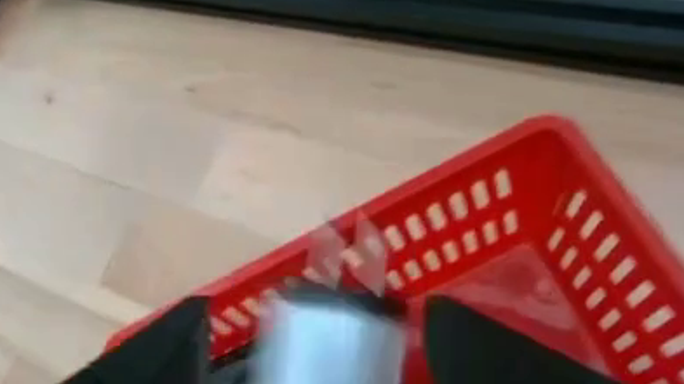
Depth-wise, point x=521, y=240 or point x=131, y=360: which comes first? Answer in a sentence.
Between point x=521, y=240 and point x=131, y=360, the one that comes first in depth is point x=131, y=360.
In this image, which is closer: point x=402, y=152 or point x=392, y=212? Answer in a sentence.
For point x=402, y=152 versus point x=392, y=212, closer to the camera is point x=392, y=212.
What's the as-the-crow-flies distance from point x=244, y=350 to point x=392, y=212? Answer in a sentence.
Point x=244, y=350 and point x=392, y=212 are 6.5 centimetres apart.
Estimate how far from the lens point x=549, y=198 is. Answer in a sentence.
Point x=549, y=198 appears at a camera distance of 17.6 centimetres.
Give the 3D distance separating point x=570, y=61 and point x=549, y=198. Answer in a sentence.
The direct distance between point x=570, y=61 and point x=549, y=198 works out to 7.6 centimetres.
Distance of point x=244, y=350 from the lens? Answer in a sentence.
Measured from the camera, point x=244, y=350 is 17.7 centimetres away.
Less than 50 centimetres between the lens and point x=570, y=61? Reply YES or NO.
YES.
